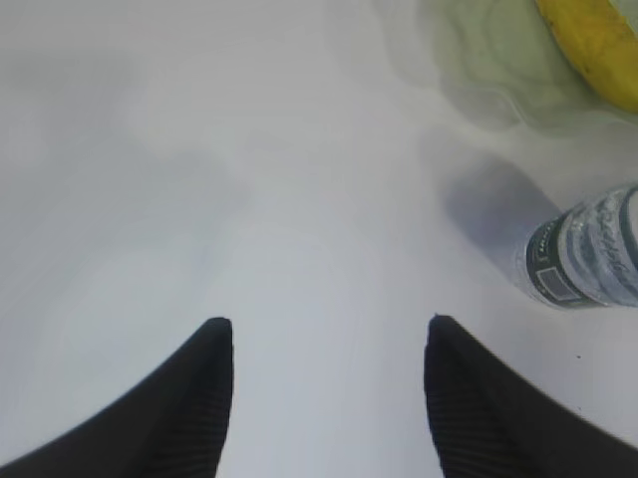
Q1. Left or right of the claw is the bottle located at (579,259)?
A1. right

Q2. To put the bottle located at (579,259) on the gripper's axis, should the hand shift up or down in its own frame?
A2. down

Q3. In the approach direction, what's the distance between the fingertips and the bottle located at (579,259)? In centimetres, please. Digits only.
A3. 12.6

